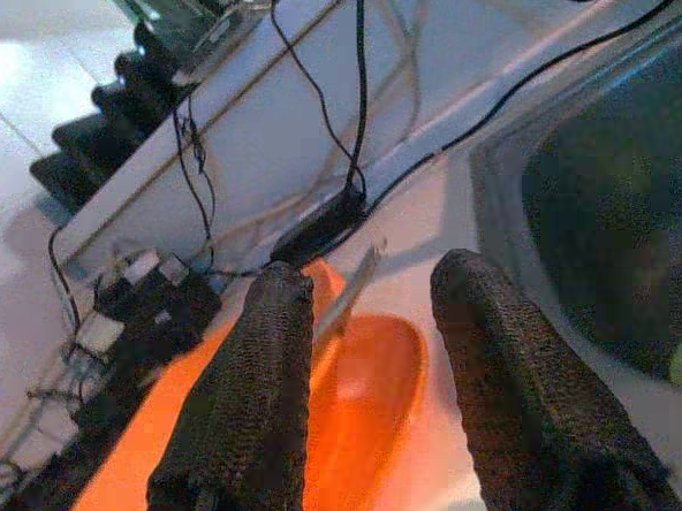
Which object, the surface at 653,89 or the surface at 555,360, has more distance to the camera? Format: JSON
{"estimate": "surface at 653,89"}

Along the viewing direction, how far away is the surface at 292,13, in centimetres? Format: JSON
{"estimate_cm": 45.8}

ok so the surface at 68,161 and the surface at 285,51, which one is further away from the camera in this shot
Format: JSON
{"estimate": "surface at 68,161"}

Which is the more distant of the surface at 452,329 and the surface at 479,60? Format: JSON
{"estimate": "surface at 479,60"}

